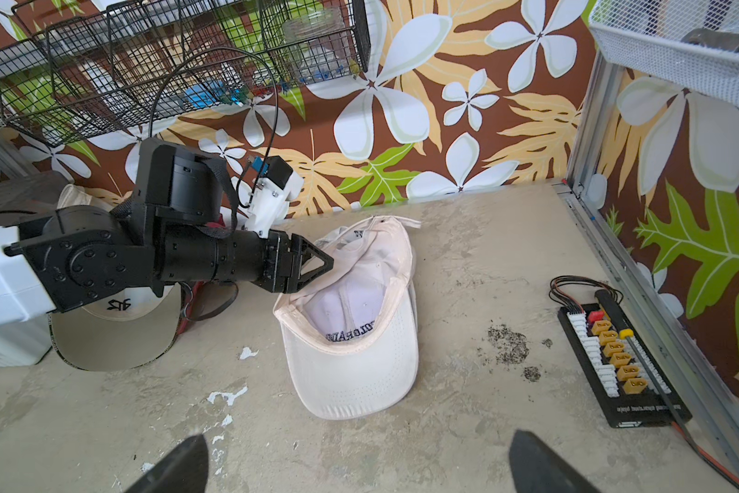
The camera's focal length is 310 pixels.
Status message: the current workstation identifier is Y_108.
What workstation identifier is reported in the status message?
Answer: Y_108
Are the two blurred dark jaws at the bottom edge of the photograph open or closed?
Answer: The jaws are open.
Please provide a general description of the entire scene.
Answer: A black and white robotic arm reaches in from the left toward a pale, upturned cap on a worn, greyish-beige surface. A second cap lies partly behind the arm, and a black board with white and yellow connectors rests on the right. The background is covered with a brown floral pattern, with wire baskets at the upper left and a white basket at the upper right.
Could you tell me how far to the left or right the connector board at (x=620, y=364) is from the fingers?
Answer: 290 mm to the right
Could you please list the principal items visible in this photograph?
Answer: The visible items include a robotic arm, two caps, a black board with connectors and cables, wire baskets, a white basket and a floral-patterned backdrop.
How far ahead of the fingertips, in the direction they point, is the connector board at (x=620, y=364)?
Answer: Roughly 206 mm
